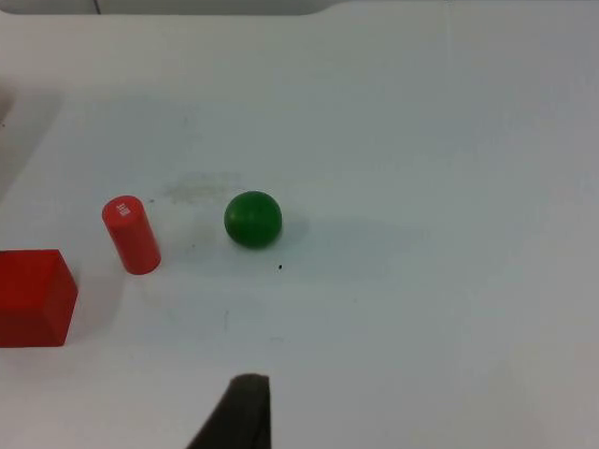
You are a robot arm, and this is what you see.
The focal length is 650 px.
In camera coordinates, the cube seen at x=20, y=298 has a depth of 16.7 inches.
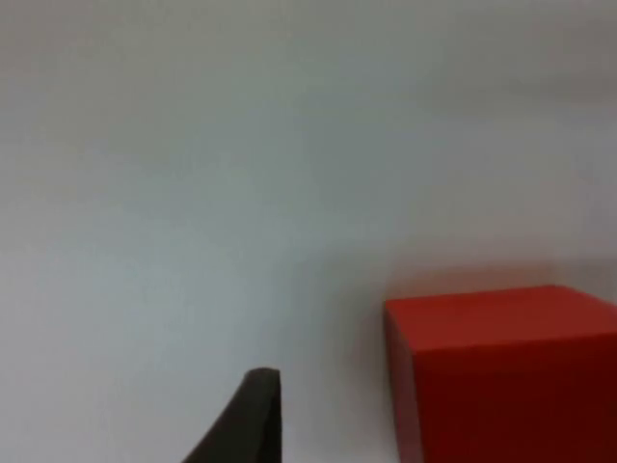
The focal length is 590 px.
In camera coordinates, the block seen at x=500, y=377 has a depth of 4.3 inches.
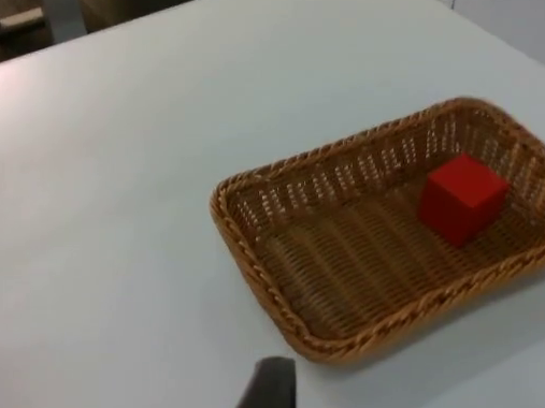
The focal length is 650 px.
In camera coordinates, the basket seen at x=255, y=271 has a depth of 19.3 inches.
